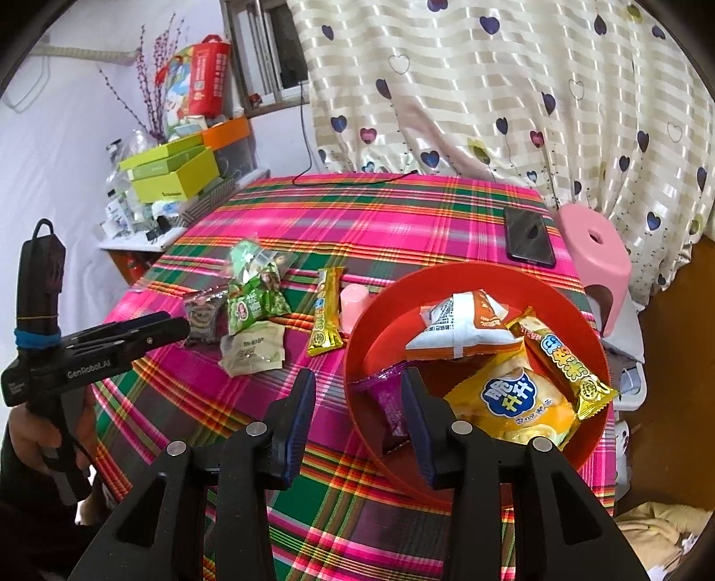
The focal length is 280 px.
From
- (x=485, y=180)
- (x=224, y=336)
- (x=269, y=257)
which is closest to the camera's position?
(x=224, y=336)

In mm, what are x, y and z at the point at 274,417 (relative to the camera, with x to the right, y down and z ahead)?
(-28, 38, 84)

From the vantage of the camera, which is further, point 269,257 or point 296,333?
point 269,257

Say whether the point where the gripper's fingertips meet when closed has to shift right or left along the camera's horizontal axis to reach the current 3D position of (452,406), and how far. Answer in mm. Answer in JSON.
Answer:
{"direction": "right", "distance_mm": 60}

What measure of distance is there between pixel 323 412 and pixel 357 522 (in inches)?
3.94

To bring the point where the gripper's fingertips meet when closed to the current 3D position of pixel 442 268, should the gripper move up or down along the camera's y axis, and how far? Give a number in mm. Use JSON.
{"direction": "up", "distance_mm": 70}

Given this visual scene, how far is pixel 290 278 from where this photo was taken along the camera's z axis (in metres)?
0.362

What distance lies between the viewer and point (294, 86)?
668 millimetres

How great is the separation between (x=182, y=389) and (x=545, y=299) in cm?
39.3

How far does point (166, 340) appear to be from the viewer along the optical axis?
0.564ft

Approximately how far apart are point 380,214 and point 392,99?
35.7 cm

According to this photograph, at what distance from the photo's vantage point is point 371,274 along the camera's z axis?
346 mm

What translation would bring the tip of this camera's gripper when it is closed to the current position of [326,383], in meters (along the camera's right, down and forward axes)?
(-0.028, 0.036, 0.116)

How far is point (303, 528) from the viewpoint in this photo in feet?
0.500

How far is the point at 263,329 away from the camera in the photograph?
27.9 centimetres

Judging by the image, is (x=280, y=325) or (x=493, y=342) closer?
(x=493, y=342)

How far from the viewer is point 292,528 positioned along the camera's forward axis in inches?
6.03

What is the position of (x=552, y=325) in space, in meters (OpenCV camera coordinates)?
(0.195, 0.021, 0.225)

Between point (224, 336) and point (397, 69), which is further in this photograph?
point (397, 69)

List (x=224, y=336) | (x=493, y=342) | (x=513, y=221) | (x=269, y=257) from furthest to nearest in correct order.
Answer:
(x=513, y=221), (x=269, y=257), (x=224, y=336), (x=493, y=342)

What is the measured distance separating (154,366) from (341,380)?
9.86 inches

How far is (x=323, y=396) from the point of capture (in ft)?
0.773

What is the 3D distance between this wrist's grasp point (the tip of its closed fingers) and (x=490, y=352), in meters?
0.111

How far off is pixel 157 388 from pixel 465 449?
0.337 meters

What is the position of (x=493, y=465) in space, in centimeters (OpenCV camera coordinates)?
(3.6, 4.3, 5.8)

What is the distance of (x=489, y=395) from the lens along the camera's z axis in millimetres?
153

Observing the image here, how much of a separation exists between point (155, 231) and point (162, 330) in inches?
24.24
